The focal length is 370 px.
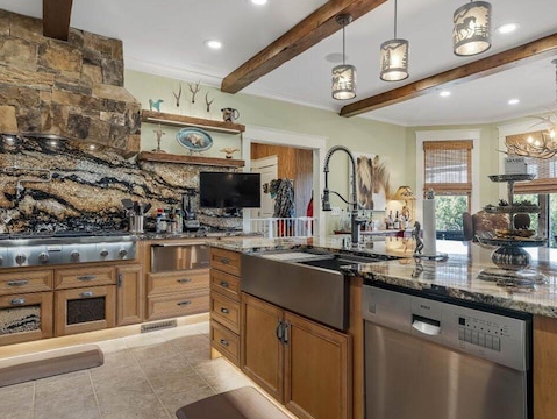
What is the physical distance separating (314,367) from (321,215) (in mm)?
4299

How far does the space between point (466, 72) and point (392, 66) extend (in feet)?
8.07

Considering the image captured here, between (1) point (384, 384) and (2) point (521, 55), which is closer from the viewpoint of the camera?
(1) point (384, 384)

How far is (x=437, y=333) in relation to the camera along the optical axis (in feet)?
3.94

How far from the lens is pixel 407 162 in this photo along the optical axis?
7051mm

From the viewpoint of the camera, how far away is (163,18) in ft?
11.4

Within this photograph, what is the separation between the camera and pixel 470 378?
112cm

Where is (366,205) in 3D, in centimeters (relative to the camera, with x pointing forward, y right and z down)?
(642, 156, -7)

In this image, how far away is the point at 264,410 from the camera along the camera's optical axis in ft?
7.27

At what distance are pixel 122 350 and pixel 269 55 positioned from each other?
10.3 feet

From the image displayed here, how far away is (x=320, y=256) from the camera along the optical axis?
2402 mm

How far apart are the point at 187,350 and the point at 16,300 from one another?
144 centimetres

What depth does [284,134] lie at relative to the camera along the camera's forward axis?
5464mm

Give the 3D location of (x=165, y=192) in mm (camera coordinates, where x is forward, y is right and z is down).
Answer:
(4434, -1332, -197)

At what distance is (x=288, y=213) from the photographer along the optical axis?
6.20m

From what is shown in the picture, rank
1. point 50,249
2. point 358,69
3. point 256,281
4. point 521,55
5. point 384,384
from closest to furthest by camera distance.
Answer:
point 384,384 → point 256,281 → point 50,249 → point 521,55 → point 358,69

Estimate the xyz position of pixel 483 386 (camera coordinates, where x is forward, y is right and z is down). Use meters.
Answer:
(1.09, 0.63, 0.54)

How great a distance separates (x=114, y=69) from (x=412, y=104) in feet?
14.5

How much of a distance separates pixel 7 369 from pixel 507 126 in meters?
7.66

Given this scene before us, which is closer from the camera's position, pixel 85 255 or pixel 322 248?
pixel 322 248

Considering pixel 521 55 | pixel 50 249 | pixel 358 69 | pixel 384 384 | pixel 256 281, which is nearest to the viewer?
pixel 384 384

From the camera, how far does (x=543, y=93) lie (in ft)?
17.4

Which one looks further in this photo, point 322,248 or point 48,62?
point 48,62
